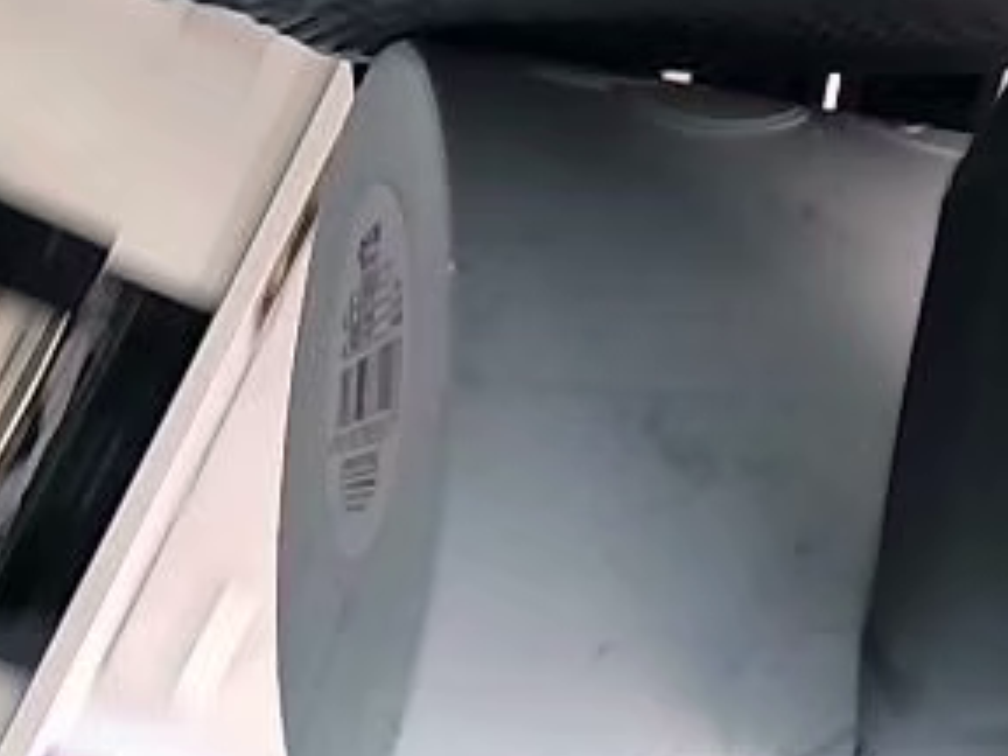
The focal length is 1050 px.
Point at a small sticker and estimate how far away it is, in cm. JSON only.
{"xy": [372, 278], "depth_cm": 8.4}
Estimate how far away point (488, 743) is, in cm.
6.8
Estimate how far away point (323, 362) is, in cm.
9.4
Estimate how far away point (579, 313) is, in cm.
7.0
